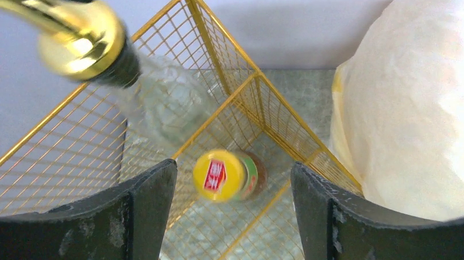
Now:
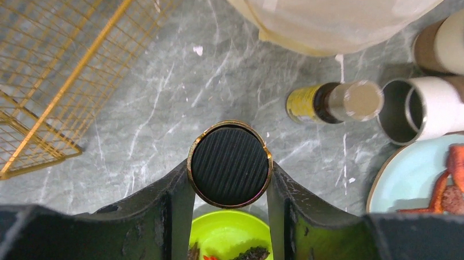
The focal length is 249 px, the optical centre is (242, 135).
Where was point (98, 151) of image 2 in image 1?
out of view
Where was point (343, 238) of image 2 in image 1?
on the gripper
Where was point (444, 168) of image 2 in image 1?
out of view
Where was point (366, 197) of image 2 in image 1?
out of view
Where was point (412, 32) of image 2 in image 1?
out of view
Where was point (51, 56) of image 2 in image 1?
[204, 236]
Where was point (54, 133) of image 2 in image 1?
out of view
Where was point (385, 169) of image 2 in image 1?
out of view
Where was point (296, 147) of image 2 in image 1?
out of view
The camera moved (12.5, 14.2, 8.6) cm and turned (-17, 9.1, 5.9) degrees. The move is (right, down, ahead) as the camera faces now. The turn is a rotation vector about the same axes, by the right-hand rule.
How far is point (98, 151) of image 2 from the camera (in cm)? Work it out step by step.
In image 1: out of view, so can't triangulate
Depth ≈ 31.0 cm
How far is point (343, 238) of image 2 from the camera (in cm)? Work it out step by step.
In image 1: it moves with the camera, so can't triangulate
Depth ≈ 4.5 cm
